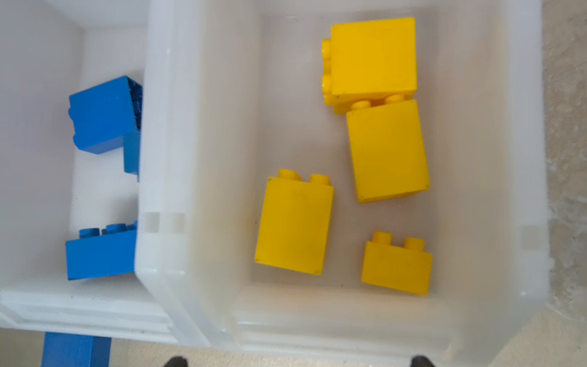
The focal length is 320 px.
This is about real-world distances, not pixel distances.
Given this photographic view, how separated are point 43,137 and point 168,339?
129 millimetres

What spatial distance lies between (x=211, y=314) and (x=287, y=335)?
0.111ft

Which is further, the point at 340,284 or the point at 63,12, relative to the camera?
the point at 63,12

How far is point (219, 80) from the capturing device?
13.3 centimetres

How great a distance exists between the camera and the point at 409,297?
155 mm

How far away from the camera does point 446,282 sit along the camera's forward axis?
15.3 centimetres

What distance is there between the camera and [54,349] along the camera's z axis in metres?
0.188

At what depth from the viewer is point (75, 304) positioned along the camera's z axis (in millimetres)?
154

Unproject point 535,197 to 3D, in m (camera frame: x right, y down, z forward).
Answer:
(0.072, 0.004, 0.094)

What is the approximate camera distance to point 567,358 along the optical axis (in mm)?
154

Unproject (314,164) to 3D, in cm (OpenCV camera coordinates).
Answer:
(1.2, -1.0, 18.1)

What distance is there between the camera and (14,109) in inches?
6.80

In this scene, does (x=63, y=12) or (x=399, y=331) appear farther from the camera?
(x=63, y=12)

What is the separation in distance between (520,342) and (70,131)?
278mm

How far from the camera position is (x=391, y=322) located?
12.8 centimetres

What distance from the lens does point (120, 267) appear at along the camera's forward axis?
0.540ft

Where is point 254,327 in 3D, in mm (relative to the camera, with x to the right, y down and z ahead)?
(-17, 58, 138)

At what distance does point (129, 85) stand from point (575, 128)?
242 millimetres

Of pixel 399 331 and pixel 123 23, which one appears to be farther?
pixel 123 23

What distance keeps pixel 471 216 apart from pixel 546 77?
0.100 meters

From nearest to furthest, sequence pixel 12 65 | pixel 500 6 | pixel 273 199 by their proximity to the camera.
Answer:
pixel 500 6 < pixel 273 199 < pixel 12 65

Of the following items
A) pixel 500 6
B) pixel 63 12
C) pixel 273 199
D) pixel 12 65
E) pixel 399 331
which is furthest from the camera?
pixel 63 12

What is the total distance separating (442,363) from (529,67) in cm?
10.9
